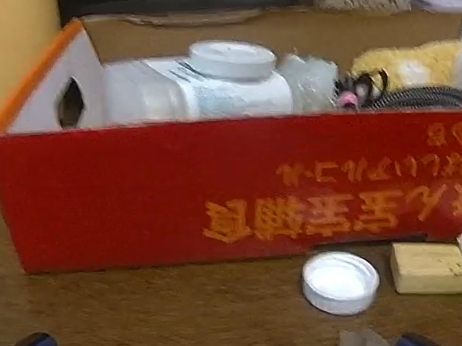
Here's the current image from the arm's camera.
**Question:** Would the horizontal pixel coordinate of the centre be smaller than that of the yellow block located at (430, 267)?
**Answer:** yes

**Question:** For someone facing the lens head-on, which arm, right or left, would have to reach across their body to touch the white cap located at (340, 284)?
**Answer:** right

**Question:** To tow the red cardboard box located at (301, 188) toward the nearer side edge of the picture, do you pull it right?
**Answer:** yes

**Question:** To move the view from the white cap located at (340, 284) over to the yellow block located at (430, 267), should the frame pan right or left?
**Answer:** right

